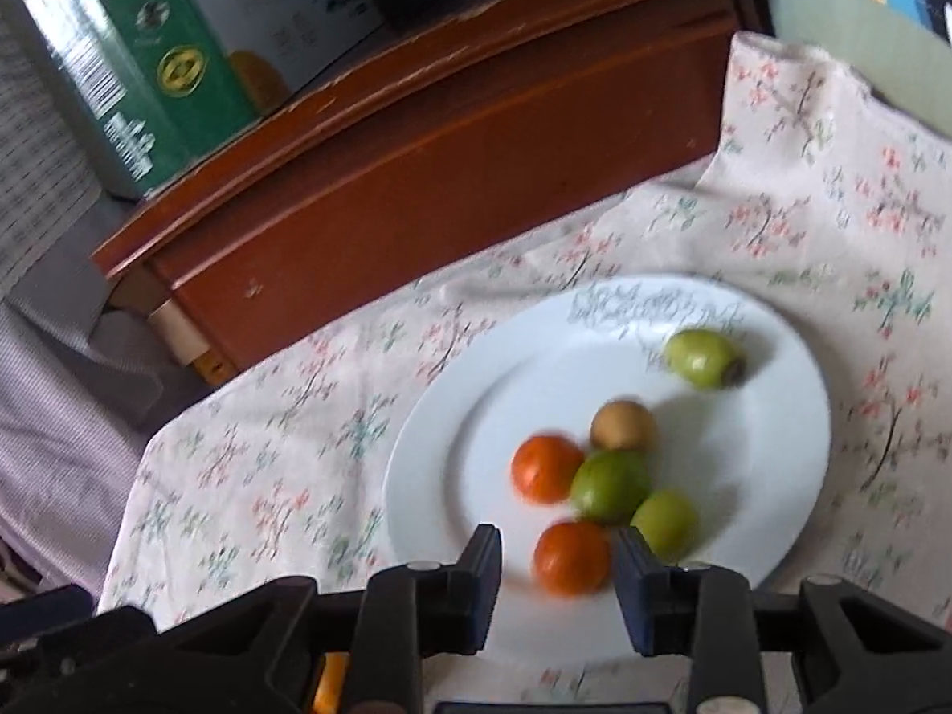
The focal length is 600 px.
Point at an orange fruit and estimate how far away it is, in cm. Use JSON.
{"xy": [569, 556], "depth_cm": 20.7}
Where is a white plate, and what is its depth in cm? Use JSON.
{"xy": [749, 448], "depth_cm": 23.4}
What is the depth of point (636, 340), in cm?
29.9
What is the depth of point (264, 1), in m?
0.300
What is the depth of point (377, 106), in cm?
29.9
